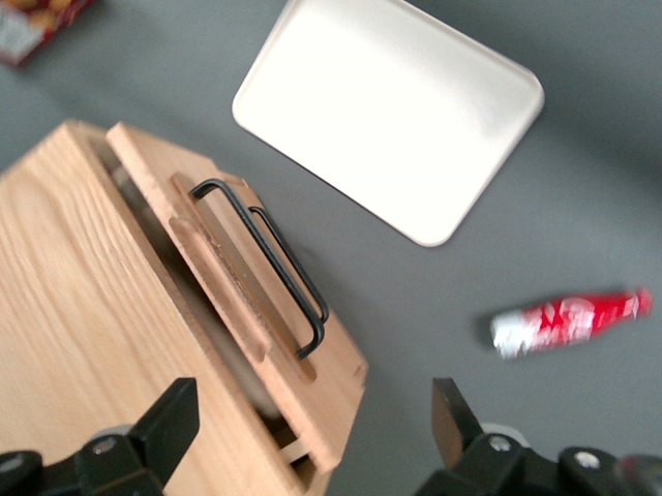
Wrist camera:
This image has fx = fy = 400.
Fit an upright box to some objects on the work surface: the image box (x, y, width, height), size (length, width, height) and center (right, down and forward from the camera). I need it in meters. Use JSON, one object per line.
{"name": "red snack package", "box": [491, 288, 162, 71], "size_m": [0.197, 0.055, 0.040], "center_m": [0.311, 0.093, 0.514]}

